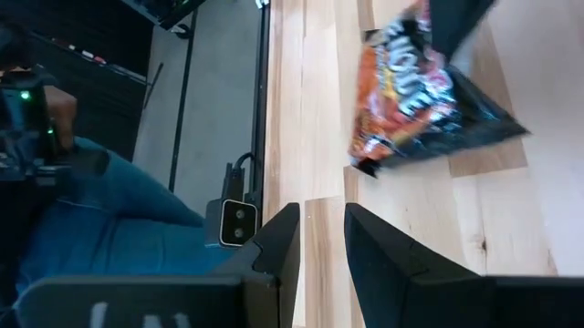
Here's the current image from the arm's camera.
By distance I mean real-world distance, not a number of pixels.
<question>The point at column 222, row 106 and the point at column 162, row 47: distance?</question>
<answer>4.1 feet.</answer>
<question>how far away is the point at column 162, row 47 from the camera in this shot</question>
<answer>8.3 feet.</answer>
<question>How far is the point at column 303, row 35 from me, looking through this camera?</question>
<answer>1.2 feet.</answer>
